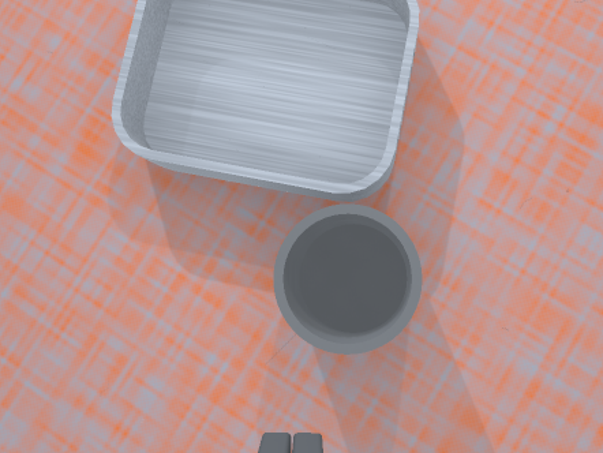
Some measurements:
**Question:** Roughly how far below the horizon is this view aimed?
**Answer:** 80°

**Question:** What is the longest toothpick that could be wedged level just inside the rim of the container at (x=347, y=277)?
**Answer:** 4 cm

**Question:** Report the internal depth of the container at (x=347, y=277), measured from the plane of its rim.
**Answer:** 4 cm

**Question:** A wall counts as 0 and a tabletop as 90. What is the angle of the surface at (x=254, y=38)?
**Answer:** 90°

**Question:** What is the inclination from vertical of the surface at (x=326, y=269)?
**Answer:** 90°

